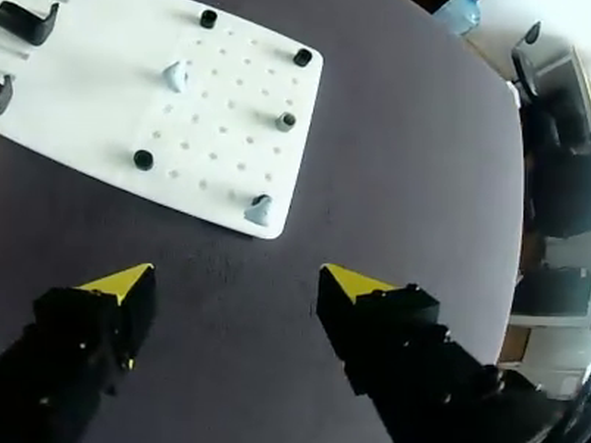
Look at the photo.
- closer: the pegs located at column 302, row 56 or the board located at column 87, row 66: The board.
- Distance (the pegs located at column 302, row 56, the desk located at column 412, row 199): 15.9 cm.
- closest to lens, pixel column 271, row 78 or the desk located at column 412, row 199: Pixel column 271, row 78.
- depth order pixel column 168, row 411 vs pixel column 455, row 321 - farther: Pixel column 455, row 321.
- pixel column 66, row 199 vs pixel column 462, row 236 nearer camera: Pixel column 66, row 199.
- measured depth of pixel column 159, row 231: 18.3 cm.
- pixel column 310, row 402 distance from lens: 22.2 cm.
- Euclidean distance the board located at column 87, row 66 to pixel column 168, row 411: 25.0 cm.
